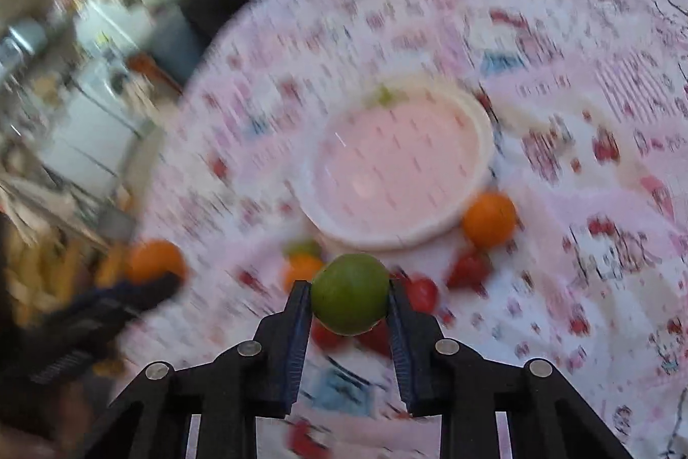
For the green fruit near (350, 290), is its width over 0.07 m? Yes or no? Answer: No.
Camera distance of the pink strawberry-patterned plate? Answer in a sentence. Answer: Relative to the camera, the pink strawberry-patterned plate sits at a depth of 0.306 m.
